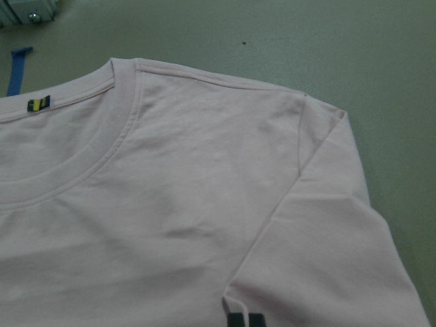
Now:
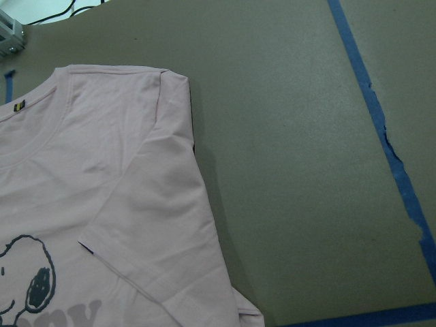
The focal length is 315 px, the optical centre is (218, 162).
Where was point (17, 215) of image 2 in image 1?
[20, 306]
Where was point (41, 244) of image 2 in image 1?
out of view
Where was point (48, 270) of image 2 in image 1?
out of view
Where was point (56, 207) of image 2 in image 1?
[110, 298]
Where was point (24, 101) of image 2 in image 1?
[48, 97]
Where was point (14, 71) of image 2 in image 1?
[31, 50]
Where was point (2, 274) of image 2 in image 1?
out of view
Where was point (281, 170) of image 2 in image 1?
out of view
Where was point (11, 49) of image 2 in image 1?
[33, 16]
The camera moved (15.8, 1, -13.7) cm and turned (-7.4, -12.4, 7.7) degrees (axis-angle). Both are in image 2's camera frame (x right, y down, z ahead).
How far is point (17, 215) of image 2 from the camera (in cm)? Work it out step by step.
Match in image 1: (20, 306)
Lens distortion: small
Corrected for the turn = (20, 306) rotated by (7.4, 12.4, -7.7) degrees = (127, 266)
Shift in x = 127 - 17 = 110 px
Pixels from centre = 127 - 218 = -91 px
Depth = (focal length * move right - pixels from centre * move ahead) / shift = (315 * 15.8 - (-91) * (-13.7)) / 110 = (4977 - 1246.7) / 110 = 3730.3 / 110 = 33.9 cm
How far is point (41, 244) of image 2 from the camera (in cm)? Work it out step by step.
Match in image 1: out of view, so can't triangulate
Estimated depth ≈ 31.9 cm
